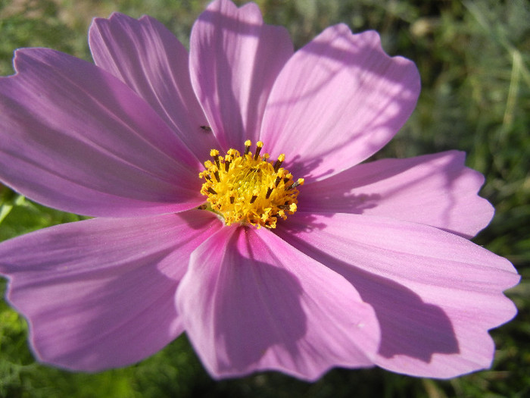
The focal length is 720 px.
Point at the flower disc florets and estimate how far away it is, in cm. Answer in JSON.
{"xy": [249, 187], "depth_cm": 10.4}
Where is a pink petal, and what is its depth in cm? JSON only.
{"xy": [415, 288], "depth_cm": 9.5}
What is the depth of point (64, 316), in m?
0.080
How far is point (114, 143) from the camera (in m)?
0.095
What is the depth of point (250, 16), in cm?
10.9
